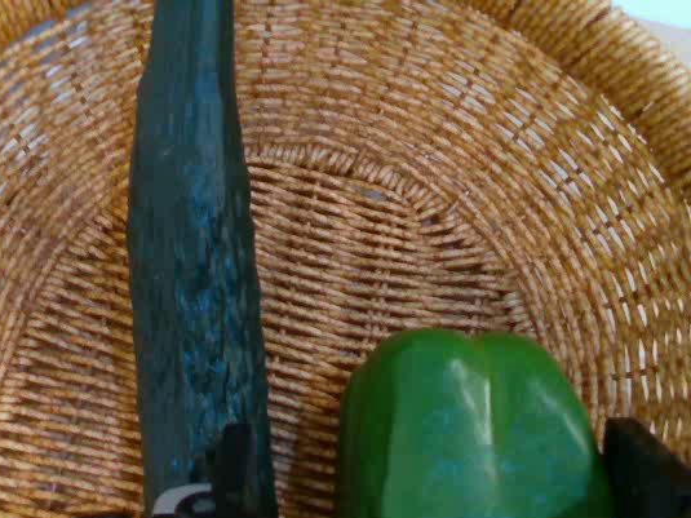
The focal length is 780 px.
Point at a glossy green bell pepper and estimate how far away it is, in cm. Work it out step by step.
Location: (470, 452)
Edges: (339, 449), (598, 456)
Span in the image = √((598 − 339)² + (456 − 449)²) = 259 px
Real span ≈ 6.7 cm
Distance = focal length × real span / span in the image = 780 × 6.7 / 259 = 20.2 cm
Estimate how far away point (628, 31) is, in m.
0.218
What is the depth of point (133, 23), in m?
0.243
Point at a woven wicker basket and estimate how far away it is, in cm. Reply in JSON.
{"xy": [7, 322], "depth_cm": 25.0}
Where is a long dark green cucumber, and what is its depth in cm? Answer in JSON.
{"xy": [194, 259], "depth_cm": 19.8}
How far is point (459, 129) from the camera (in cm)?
26.6
